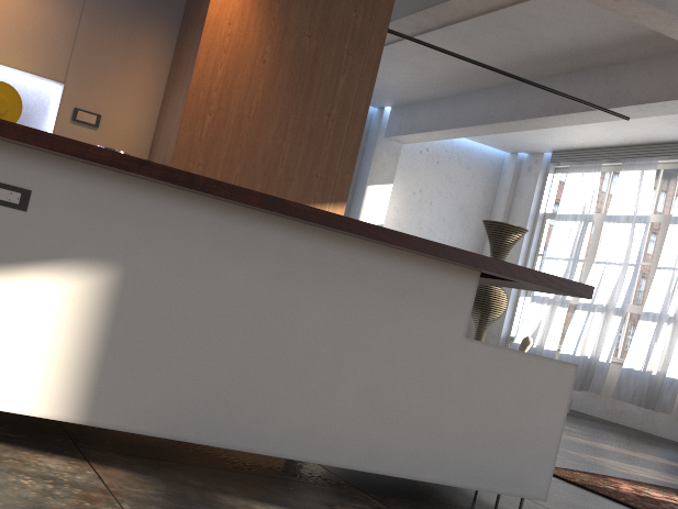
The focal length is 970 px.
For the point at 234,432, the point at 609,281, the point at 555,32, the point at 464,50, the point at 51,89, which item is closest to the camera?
the point at 234,432

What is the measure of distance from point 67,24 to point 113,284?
2962mm

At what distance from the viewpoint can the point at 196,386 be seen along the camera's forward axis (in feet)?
10.5

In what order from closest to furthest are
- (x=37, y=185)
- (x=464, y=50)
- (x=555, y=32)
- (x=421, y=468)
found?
(x=37, y=185) < (x=421, y=468) < (x=555, y=32) < (x=464, y=50)

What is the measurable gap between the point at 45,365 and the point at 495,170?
1476 cm

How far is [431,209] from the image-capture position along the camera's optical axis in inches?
657

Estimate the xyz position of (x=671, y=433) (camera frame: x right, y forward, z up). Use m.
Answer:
(4.29, 12.68, -2.31)

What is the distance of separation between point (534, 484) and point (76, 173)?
211 centimetres

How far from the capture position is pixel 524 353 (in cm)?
375

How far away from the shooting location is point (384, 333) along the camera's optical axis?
11.4 feet

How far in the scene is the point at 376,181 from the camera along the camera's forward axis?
1579cm

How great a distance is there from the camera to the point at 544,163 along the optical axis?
53.9ft

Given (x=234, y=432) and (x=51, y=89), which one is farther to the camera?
(x=51, y=89)

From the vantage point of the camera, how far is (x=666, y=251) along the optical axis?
13.4m

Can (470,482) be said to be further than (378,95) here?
No

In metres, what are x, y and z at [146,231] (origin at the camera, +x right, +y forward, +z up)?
(-0.62, 3.10, 0.07)

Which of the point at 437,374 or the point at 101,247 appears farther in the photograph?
the point at 437,374

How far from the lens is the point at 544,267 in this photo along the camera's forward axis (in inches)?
616

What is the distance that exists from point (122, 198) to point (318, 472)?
1.45 m

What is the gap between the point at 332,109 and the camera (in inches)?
222

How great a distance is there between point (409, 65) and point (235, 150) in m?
7.85

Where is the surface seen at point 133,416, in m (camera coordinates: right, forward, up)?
(-0.66, 3.12, -0.52)

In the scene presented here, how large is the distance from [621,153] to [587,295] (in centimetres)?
1149
